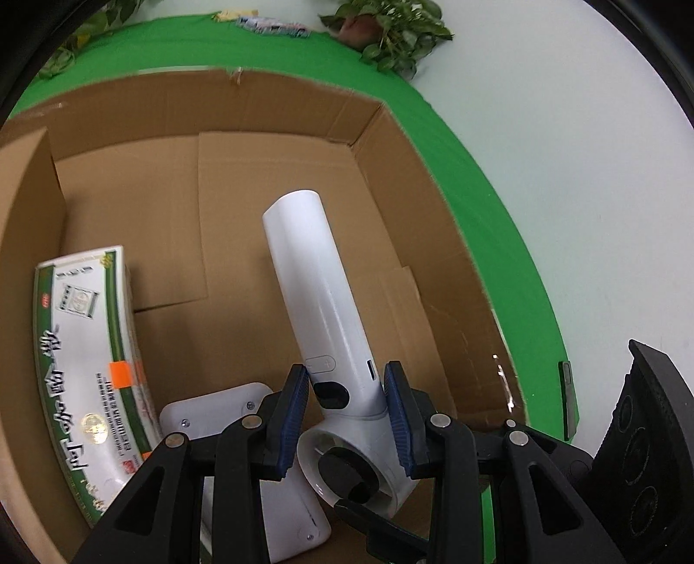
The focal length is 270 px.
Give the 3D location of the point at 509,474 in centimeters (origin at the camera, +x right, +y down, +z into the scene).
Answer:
(4.6, 5.0, 5.3)

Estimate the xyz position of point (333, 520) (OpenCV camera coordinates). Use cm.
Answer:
(-1.0, 14.9, 13.4)

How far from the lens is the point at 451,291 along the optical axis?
7.90 inches

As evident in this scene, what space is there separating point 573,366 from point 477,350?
0.506m

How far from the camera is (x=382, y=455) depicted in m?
0.092

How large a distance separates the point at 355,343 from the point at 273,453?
5.7cm

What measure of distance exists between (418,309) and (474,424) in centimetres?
11.7

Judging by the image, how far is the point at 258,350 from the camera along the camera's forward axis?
0.155 meters

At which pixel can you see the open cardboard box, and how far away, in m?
(417, 182), 0.208 m

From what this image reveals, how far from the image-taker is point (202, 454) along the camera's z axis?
0.211 ft

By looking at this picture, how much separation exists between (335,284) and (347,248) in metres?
0.110

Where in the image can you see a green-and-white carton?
[87,356]

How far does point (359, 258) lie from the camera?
21.8cm

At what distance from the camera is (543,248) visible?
1.536 feet

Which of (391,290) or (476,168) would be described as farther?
(476,168)

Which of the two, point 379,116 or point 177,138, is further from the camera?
point 379,116

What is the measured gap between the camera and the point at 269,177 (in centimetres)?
20.4

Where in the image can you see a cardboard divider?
[31, 243]

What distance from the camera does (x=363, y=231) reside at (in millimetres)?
232

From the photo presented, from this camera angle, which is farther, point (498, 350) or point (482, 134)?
point (482, 134)
